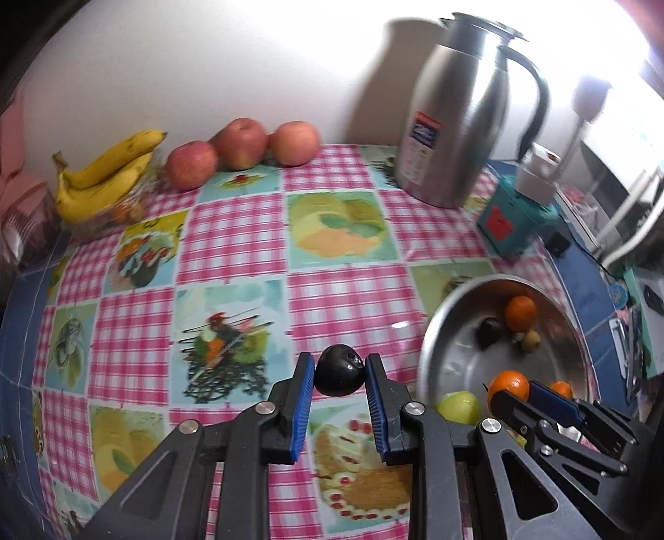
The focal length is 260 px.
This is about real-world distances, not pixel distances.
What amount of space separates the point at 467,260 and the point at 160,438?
0.38 m

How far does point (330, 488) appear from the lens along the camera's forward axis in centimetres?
16.0

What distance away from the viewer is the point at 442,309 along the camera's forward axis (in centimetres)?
20.5

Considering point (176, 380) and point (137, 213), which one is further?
point (137, 213)

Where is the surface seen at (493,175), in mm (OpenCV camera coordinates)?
(304, -227, 386)

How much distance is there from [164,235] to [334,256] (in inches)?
8.51

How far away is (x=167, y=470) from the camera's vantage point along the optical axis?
1.94 inches

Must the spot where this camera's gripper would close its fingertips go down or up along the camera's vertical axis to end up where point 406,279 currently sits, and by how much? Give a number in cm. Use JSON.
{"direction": "up", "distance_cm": 4.8}

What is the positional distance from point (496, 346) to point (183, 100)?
528 millimetres

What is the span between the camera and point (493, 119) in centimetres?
20.4

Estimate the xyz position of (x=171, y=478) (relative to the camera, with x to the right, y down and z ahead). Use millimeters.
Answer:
(-45, 50, 44)

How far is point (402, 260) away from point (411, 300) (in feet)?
0.16

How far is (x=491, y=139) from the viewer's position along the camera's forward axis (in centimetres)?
22.8

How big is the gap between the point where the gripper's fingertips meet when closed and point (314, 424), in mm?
92

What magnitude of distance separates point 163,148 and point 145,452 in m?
0.43

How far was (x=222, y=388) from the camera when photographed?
0.19m

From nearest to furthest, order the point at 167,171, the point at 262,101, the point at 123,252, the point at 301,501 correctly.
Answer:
1. the point at 301,501
2. the point at 123,252
3. the point at 167,171
4. the point at 262,101

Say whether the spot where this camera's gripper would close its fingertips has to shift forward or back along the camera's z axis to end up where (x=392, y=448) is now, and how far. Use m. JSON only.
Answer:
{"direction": "back", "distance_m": 0.064}

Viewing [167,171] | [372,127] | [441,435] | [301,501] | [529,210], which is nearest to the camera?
[441,435]

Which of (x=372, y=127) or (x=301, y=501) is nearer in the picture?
(x=301, y=501)

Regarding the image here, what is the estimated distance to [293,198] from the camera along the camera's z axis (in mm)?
301

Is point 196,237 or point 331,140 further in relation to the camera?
point 331,140

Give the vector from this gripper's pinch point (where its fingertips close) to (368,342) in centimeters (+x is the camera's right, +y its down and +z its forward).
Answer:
(2.9, 1.0, 9.1)

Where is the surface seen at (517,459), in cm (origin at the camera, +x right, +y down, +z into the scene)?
(5.4, 4.9, 4.9)

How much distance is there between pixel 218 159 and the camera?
31.2 centimetres

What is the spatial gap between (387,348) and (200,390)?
17.2cm

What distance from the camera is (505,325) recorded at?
238mm
